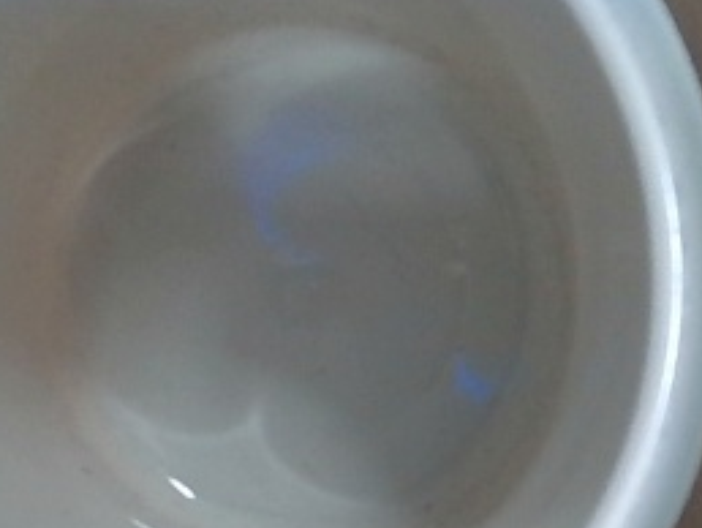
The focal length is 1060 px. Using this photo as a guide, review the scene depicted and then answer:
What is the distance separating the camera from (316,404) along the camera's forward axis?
0.562 feet

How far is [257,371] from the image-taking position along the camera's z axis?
172 mm

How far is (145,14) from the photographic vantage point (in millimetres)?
158

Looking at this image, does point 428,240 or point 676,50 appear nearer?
point 676,50

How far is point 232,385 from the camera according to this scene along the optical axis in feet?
0.57

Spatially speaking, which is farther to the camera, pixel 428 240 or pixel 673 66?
pixel 428 240

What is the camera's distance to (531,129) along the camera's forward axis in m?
0.17

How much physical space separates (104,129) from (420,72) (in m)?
0.05

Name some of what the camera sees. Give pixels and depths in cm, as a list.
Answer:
- mug [164, 270]: 17.5 cm

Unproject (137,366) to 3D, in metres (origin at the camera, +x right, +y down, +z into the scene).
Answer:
(-0.035, 0.017, 0.174)

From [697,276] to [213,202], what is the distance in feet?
0.33

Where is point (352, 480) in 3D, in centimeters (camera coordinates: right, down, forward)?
(0.0, 3.5, 17.0)

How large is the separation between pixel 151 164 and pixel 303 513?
0.06 metres

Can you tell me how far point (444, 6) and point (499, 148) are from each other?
41 mm

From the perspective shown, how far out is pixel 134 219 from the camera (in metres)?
0.18

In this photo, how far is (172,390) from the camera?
173 mm

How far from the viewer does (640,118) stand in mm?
88
